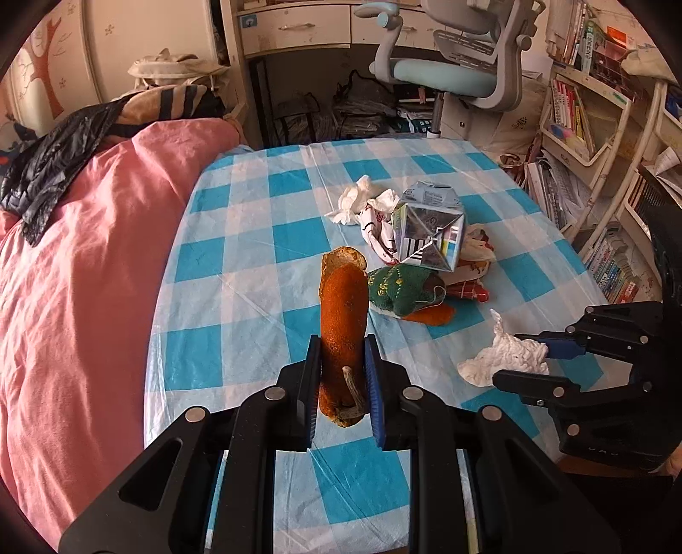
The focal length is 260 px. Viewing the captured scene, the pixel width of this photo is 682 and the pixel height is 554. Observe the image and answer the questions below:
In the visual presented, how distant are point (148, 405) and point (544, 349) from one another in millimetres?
298

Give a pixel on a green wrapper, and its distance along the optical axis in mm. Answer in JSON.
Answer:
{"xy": [397, 290], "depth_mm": 176}

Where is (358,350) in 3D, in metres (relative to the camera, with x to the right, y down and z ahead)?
(0.008, 0.033, 0.113)

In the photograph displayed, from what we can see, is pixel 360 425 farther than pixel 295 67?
No

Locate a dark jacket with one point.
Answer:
[47,171]

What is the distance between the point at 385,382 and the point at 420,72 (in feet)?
2.382

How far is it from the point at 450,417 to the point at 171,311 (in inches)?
9.50

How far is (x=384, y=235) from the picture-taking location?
0.722 feet

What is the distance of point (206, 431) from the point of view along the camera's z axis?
6.0 centimetres

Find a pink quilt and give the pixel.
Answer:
(77, 277)

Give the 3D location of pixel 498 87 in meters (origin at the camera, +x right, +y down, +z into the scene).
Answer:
(0.388, -0.464, 0.424)

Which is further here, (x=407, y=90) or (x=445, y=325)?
(x=407, y=90)

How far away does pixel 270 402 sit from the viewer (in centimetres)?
7.4

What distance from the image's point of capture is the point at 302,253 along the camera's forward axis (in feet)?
0.833

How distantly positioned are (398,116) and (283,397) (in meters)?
1.506

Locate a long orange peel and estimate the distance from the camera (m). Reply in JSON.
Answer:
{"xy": [343, 315], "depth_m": 0.118}

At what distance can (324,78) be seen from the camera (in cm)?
118.5

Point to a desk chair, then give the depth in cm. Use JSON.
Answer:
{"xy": [452, 73], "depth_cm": 46.1}

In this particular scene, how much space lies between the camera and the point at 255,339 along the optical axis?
0.198m

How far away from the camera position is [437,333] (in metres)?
0.198

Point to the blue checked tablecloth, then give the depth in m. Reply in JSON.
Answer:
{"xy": [256, 256], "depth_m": 0.253}

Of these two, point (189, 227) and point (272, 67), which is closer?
point (189, 227)

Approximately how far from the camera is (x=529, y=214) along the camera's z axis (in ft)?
0.943
